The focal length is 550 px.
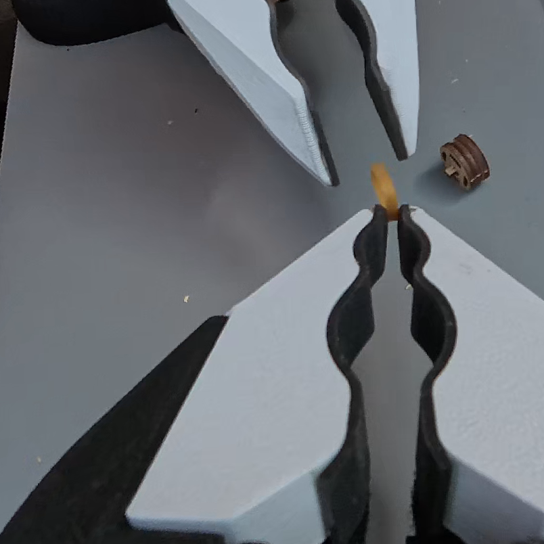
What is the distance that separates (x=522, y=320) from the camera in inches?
3.40

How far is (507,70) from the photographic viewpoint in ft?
0.685

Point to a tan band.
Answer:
(385,191)

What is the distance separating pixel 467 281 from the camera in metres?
0.098

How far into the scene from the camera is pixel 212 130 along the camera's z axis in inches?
9.85

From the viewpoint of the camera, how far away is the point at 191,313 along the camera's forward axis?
21.2cm

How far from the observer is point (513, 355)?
0.080m
